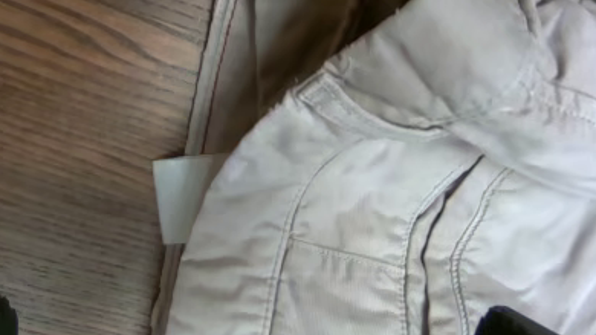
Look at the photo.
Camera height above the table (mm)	204
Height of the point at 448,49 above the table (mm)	49
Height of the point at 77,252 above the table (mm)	0
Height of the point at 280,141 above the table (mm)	20
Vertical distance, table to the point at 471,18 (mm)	50
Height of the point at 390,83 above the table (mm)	38
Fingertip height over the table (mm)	120
